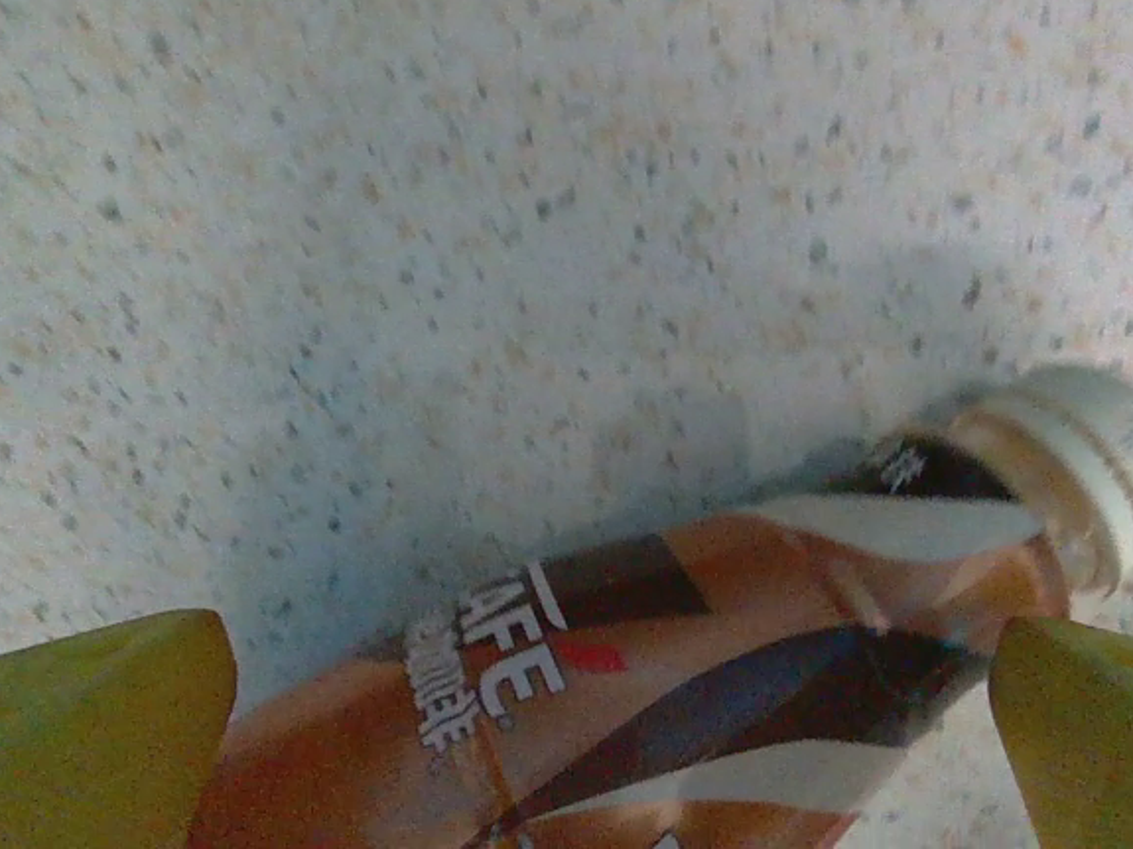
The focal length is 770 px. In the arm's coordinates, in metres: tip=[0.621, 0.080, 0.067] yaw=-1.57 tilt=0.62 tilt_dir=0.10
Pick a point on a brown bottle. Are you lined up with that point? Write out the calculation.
Brown bottle: pixel (755, 615)
Going straight down, the gripper lands at: (608, 653)
Offset right in the picture ~ 0.018 m
Offset up in the picture ~ 0.004 m
Picture right, in the arm's axes = (cos(yaw), sin(yaw)) = (cos(-1.57), sin(-1.57)) = (0.001, -1.000)
Picture up, in the arm's axes = (-sin(yaw), cos(yaw)) = (1.000, 0.001)
Move = offset right * picture right + offset up * picture up = 0.018 * (0.001, -1.000) + 0.004 * (1.000, 0.001) = (0.004, -0.018) m
Target = tip + move = (0.621, 0.080) + (0.004, -0.018) = (0.625, 0.062) m
Distance to move = sqrt(0.004**2 + (-0.018)**2) = 0.018 m
Lined up (within 0.02 m)? 0.018 < 0.02, so yes
